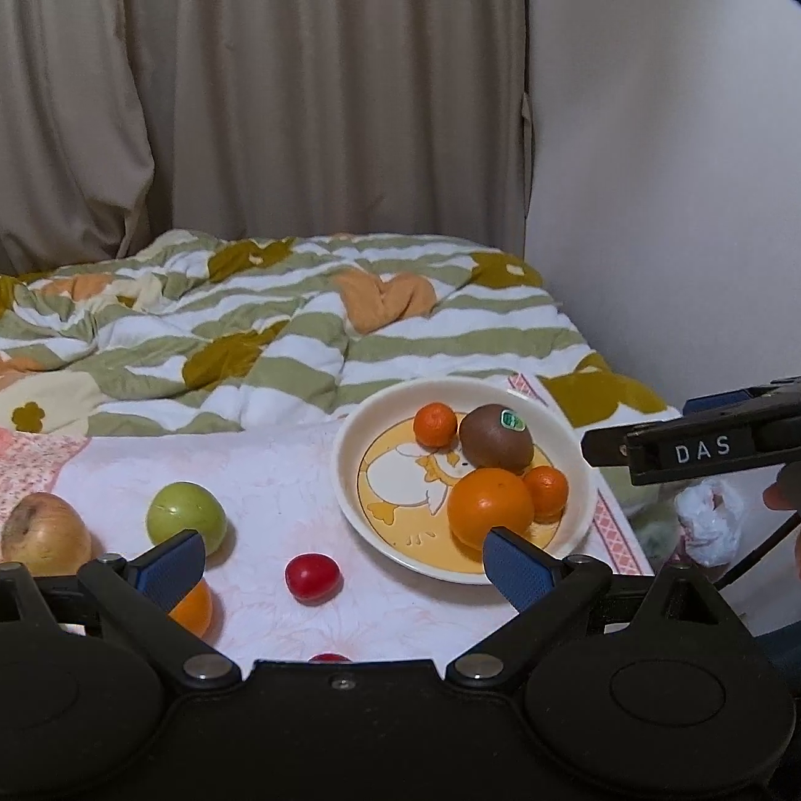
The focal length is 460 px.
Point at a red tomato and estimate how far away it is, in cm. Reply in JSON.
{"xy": [313, 575], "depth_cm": 27.7}
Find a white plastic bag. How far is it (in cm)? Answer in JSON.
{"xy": [708, 518], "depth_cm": 60.0}
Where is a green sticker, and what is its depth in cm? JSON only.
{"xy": [512, 420], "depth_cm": 33.7}
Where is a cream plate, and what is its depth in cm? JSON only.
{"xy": [349, 431], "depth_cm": 35.4}
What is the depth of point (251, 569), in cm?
30.3
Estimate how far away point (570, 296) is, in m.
1.09
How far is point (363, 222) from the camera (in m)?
1.34
